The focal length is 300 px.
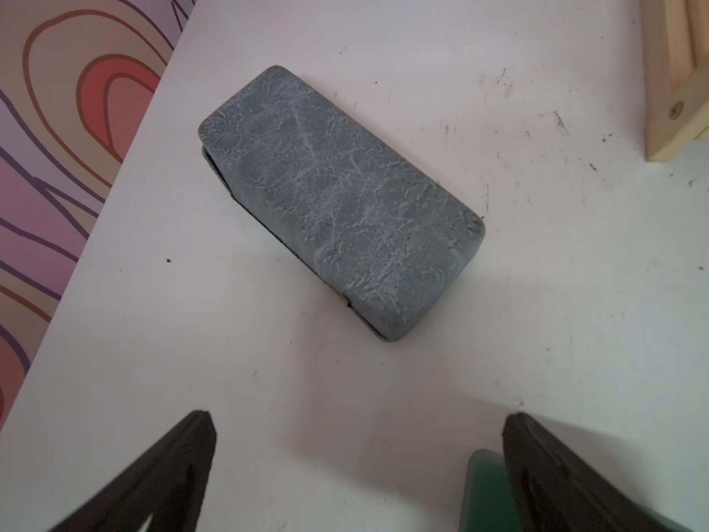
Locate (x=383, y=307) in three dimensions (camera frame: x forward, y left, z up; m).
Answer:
(0.120, -0.012, -0.016)

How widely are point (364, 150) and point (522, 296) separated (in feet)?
0.332

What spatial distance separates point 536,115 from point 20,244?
0.346 metres

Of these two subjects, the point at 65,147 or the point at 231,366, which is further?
the point at 65,147

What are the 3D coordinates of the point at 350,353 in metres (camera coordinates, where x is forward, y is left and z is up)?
(0.150, 0.002, -0.041)

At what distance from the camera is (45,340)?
0.669 ft

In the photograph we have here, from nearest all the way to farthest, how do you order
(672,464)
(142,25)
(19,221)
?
(672,464), (19,221), (142,25)

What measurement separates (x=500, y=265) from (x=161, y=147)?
0.257 meters

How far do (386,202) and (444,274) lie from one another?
0.041 metres

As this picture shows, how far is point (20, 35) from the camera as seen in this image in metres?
0.206

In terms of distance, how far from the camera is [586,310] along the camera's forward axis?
0.129 meters

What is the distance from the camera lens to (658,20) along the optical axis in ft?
0.483

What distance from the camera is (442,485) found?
124mm

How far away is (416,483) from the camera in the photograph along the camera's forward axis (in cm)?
12.6

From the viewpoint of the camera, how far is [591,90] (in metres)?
0.158

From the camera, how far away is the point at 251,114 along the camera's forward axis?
0.560 feet

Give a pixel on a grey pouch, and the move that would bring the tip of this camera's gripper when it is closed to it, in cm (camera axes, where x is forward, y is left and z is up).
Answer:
(338,202), offset (4.6, 1.0, 7.7)

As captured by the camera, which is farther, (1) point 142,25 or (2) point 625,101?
(1) point 142,25
